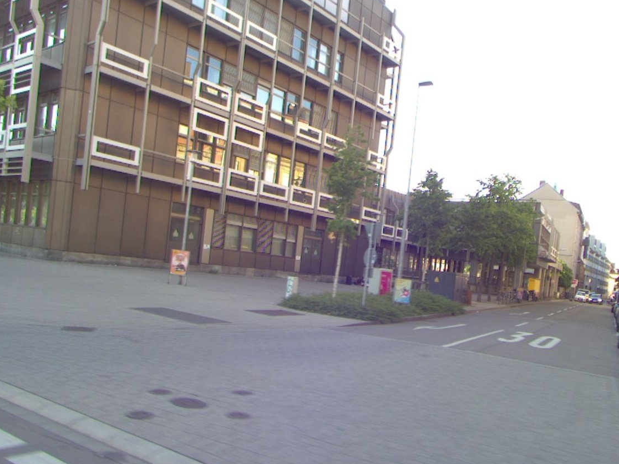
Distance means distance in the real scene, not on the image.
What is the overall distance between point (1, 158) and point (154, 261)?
8086 mm

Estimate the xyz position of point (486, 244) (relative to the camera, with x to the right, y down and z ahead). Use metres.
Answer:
(12.50, 0.87, 37.62)

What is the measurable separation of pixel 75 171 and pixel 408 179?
15.3 metres

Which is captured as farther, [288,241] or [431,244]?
[288,241]

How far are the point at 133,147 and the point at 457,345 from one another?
20.9 meters

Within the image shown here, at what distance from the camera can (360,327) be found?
1455 centimetres

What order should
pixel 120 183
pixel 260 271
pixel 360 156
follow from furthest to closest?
pixel 260 271 > pixel 120 183 > pixel 360 156

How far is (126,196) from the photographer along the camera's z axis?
2793cm

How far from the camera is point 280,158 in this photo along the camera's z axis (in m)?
35.5

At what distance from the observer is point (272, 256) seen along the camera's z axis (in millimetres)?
35056

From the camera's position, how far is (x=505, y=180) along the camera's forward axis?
44.2 meters

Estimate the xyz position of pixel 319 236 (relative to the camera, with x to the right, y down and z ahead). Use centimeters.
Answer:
(76, 37, 3854)

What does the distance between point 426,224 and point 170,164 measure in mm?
13791

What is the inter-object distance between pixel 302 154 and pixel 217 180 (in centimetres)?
719

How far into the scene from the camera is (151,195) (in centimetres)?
2884

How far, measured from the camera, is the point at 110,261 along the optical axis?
27.5 m

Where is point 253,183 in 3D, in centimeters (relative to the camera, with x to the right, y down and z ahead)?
(-332, -277, 3389)

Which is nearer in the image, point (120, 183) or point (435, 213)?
point (435, 213)

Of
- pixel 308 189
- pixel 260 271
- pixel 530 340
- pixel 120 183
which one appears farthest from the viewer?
pixel 308 189

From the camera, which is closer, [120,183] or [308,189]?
[120,183]

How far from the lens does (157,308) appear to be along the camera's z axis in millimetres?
13293

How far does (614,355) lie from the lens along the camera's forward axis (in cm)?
1382

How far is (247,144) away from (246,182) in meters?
2.14
